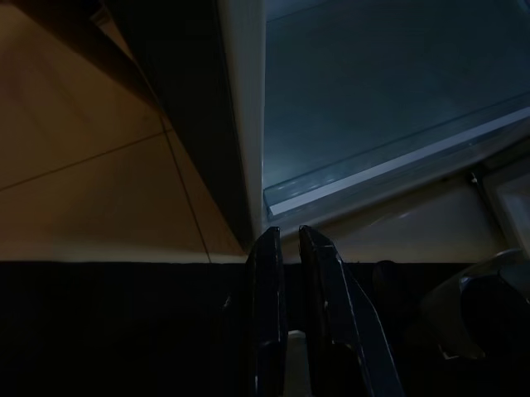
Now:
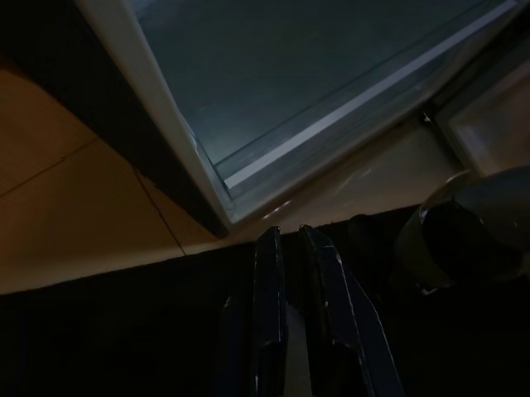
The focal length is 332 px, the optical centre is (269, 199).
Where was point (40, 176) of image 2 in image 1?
[94, 159]
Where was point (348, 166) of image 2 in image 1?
[385, 210]
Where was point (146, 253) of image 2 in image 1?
[174, 252]
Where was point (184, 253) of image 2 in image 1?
[209, 260]
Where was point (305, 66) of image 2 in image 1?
[367, 112]
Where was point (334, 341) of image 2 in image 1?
on the gripper
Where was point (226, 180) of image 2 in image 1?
[271, 207]
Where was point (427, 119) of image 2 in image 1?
[475, 180]
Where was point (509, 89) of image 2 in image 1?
out of view
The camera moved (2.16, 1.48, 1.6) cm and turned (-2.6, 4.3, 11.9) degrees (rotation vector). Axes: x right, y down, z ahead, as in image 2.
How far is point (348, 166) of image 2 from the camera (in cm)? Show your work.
In image 1: (385, 210)
Lens distortion: small
Without the rotation = (385, 210) rotated by (2.6, -4.3, -11.9) degrees = (356, 174)
Parallax in x = 356 - 348 = 8 px, too small to triangulate
Estimated depth ≈ 67.1 cm
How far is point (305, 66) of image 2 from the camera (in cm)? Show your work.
In image 1: (367, 112)
Lens distortion: small
Without the rotation = (367, 112) rotated by (2.6, -4.3, -11.9) degrees = (320, 82)
Parallax in y = 82 - 66 = 16 px
Pixels from centre = 82 - 199 = -117 px
Depth = (focal length * move down - pixels from centre * move ahead) / parallax = (332 * 1.48 - (-117) * 1.6) / 16 = (491.36 - (-187.2)) / 16 = 678.56 / 16 = 42.4 cm
